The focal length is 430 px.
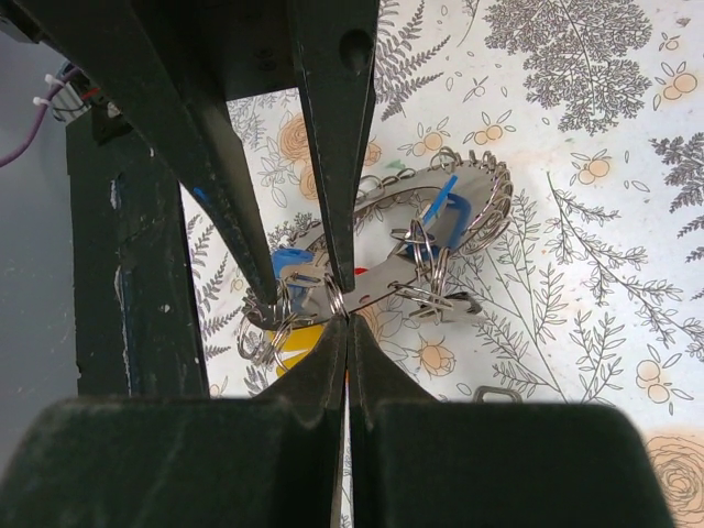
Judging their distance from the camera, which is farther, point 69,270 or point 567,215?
point 69,270

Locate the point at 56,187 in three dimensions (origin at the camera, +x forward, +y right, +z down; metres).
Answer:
(0.426, -0.295, -0.081)

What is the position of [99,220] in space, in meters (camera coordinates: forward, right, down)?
(0.384, -0.226, -0.043)

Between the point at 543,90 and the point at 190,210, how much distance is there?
0.26 m

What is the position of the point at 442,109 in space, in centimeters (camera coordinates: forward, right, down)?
(27.4, 5.7, -10.1)

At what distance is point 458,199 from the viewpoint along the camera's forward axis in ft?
0.63

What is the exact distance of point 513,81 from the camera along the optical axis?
26.0 centimetres

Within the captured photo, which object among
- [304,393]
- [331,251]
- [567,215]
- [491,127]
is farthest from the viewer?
[491,127]

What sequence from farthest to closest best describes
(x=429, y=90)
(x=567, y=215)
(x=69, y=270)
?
(x=69, y=270) → (x=429, y=90) → (x=567, y=215)

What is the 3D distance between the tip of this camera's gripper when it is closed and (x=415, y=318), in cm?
10.2

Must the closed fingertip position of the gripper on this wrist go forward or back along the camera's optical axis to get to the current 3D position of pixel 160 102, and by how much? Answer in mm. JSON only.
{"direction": "back", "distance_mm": 48}

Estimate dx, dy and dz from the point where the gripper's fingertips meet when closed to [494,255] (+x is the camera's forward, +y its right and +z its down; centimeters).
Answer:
(8.9, 8.0, -2.6)

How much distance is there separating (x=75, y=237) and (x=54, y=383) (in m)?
0.13

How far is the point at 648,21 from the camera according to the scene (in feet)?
0.78

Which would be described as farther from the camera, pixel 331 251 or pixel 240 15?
pixel 331 251

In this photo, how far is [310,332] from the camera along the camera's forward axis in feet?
0.58

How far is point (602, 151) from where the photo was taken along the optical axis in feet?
0.75

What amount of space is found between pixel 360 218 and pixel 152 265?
18.0cm

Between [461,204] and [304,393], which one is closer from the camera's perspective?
[304,393]

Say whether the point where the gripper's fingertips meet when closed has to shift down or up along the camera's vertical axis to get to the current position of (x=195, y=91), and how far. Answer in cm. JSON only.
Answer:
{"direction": "up", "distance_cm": 6.4}

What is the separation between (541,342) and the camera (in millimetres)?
218

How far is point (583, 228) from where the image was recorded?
8.82 inches

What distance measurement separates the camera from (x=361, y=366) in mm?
96

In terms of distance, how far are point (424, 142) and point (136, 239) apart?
0.25m

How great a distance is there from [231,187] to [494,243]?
0.16 meters

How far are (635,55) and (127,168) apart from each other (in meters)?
0.39

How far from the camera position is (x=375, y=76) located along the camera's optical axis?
301 millimetres
